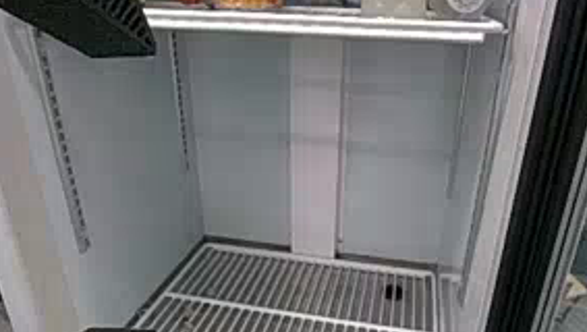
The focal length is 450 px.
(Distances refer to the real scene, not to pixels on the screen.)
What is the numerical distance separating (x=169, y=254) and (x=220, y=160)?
19.3cm

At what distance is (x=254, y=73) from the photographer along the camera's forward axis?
2.556ft

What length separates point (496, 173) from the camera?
359 mm

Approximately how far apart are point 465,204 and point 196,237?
21.94 inches

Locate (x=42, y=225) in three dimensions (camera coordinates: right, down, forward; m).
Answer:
(-0.281, 0.067, 0.523)

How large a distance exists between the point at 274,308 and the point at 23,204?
39.8cm

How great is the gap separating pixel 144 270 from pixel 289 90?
378 mm

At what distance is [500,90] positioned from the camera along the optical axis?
37.2 centimetres

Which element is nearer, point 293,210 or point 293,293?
point 293,293

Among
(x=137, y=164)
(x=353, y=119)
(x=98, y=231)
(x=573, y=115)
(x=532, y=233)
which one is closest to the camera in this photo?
(x=573, y=115)

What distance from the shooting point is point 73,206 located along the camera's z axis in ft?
1.856

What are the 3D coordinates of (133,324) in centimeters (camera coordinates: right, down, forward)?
(-24.4, 24.5, 69.8)

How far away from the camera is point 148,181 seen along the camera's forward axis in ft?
2.380

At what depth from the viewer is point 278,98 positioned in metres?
0.784

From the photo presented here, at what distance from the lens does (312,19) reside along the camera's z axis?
0.380m

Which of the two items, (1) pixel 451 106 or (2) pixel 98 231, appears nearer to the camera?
(2) pixel 98 231

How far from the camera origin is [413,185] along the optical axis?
78.0 centimetres

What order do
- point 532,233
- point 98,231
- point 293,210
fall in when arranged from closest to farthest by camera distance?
point 532,233
point 98,231
point 293,210

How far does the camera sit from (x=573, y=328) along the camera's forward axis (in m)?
0.284

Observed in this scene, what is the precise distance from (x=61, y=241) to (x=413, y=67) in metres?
0.551

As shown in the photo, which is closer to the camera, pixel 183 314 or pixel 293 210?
pixel 183 314

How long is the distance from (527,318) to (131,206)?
563 millimetres

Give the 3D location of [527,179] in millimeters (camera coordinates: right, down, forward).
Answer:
(146, 8, 269)
